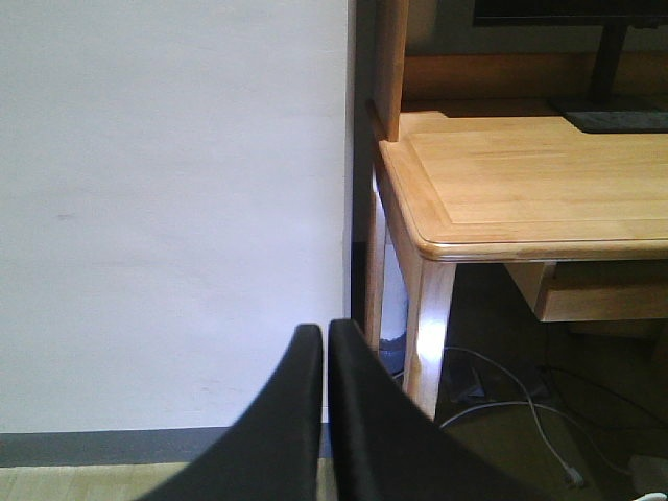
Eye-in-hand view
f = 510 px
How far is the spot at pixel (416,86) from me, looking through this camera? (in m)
0.966 m.
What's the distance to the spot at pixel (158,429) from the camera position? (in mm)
1097 mm.
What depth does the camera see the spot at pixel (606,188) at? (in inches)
25.1 in.
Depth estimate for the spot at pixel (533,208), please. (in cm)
59.8 cm.
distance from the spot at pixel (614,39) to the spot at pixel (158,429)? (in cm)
113.3 cm.
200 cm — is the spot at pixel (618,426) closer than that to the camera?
Yes.
